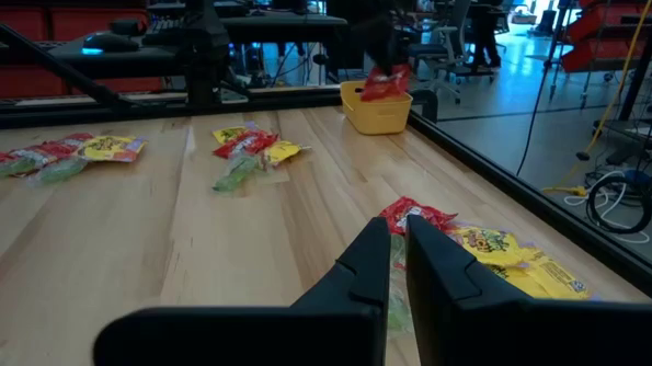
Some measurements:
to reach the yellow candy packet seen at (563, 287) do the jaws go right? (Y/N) Y
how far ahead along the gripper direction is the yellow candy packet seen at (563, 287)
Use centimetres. 14.4
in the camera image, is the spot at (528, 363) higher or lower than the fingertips lower
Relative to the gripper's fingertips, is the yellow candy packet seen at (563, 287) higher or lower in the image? lower
